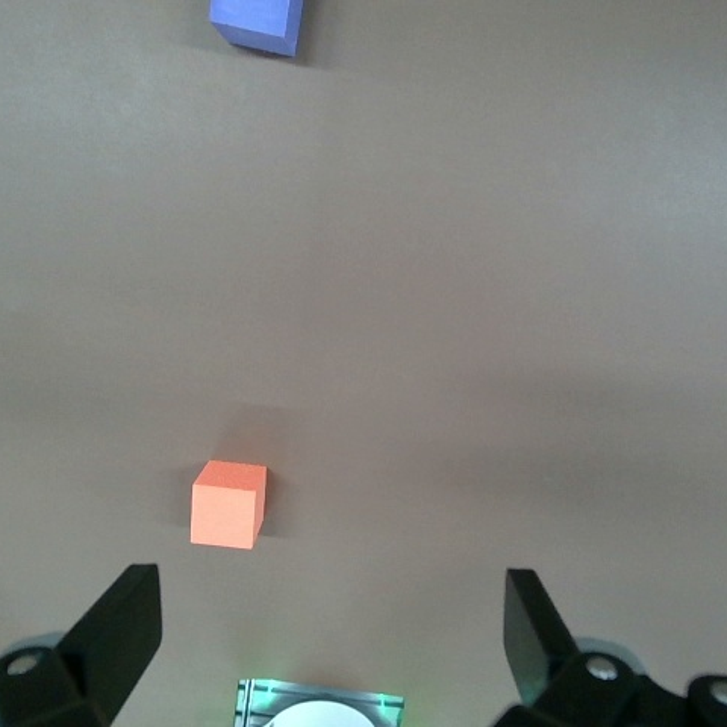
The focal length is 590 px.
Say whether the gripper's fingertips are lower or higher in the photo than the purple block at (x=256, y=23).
Lower
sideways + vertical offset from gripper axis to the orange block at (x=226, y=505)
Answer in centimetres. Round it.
Left 13 cm / down 12 cm
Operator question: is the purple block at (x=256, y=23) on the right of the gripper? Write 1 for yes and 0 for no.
0
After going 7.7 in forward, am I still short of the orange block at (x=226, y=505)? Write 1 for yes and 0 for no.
1
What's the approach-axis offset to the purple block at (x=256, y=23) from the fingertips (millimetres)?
Roughly 322 mm
